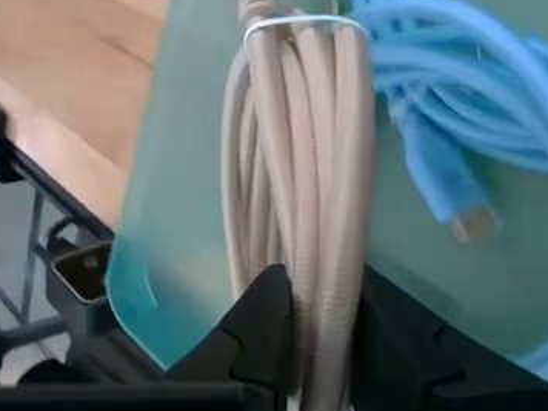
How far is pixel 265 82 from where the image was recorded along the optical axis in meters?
0.093

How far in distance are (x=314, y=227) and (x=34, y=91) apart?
0.341 meters

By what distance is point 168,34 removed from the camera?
10.20 inches

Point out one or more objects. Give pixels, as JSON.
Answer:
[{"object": "beige coiled USB cable", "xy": [297, 117]}, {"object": "light-blue cable", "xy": [539, 86]}, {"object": "white tie", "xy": [297, 23]}]

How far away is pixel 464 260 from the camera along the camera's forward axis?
18.8 centimetres

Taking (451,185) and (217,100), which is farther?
(217,100)

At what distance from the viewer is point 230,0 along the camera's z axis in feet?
0.759

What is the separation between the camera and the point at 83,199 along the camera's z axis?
1.138ft

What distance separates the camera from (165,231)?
291 millimetres

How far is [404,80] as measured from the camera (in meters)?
0.170

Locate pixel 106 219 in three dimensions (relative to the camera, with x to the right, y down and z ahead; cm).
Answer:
(-11.3, 0.9, 33.4)

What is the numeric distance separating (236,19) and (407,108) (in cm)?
10.1

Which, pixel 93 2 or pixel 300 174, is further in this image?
pixel 93 2

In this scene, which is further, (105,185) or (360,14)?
(105,185)

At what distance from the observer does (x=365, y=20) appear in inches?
6.82

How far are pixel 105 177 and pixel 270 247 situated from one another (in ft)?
0.768

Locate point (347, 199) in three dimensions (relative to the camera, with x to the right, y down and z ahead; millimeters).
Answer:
(12, -1, 84)

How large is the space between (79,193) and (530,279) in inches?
11.37
